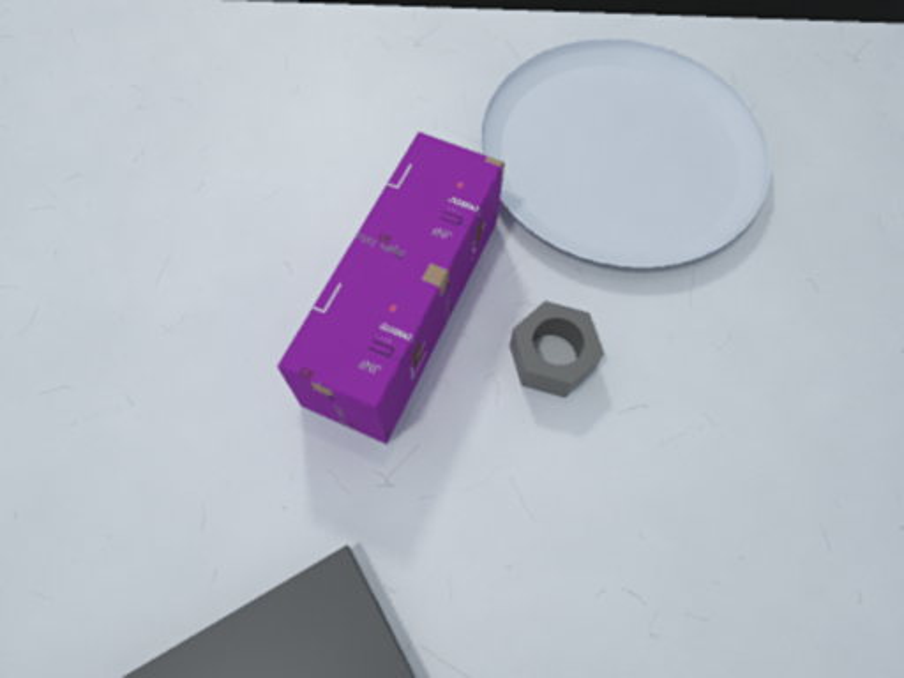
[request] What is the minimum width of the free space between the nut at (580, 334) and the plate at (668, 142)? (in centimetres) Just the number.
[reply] 2.9
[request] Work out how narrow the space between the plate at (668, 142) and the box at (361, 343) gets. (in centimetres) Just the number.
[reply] 0.4
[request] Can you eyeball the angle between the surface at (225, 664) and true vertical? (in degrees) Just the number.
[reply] 90
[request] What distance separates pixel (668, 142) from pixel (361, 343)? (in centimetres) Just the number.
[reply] 19.2
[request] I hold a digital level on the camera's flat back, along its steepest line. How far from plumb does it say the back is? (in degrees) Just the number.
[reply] 65
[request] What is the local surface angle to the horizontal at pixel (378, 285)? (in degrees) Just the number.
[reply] 0
